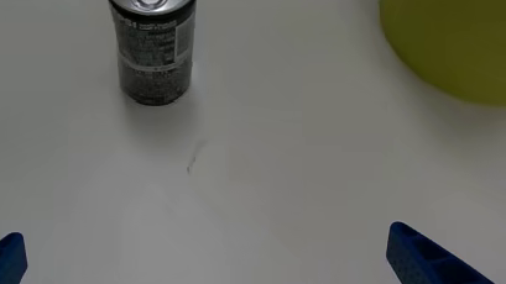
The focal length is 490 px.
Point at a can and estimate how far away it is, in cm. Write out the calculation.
Pixel: (152, 24)
Edges: (114, 25), (194, 25)
Size in the image = 194 - 114 = 80 px
Physical size: about 4.7 cm
Distance from the camera = focal length * physical size / size in the image = 490 * 4.7 / 80 = 28.8 cm
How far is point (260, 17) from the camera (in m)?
0.40
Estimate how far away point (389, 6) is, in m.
0.39
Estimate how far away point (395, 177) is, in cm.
33.4
